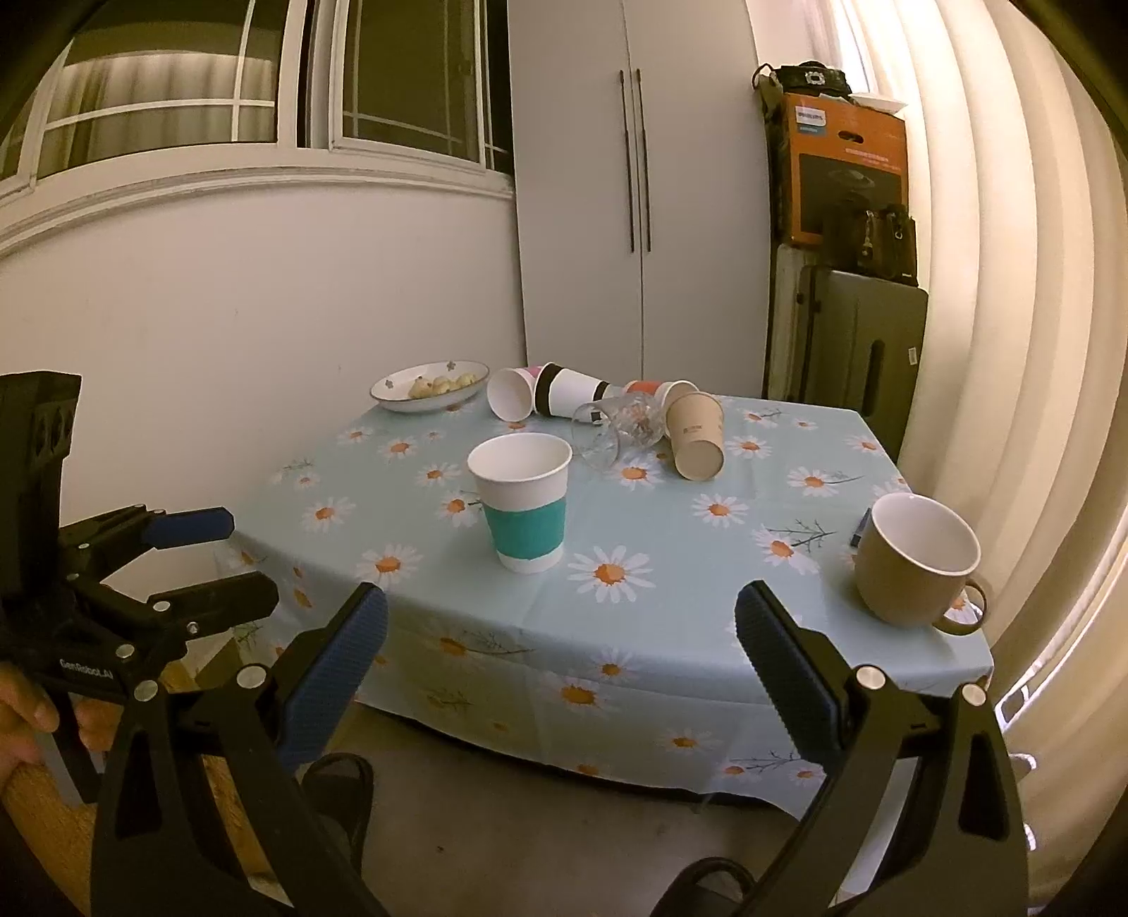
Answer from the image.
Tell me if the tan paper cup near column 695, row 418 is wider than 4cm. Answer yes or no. Yes
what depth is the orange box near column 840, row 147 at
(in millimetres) 836
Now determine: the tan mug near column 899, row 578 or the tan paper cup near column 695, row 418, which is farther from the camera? tan paper cup
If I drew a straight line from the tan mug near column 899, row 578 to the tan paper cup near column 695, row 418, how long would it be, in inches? 10.6
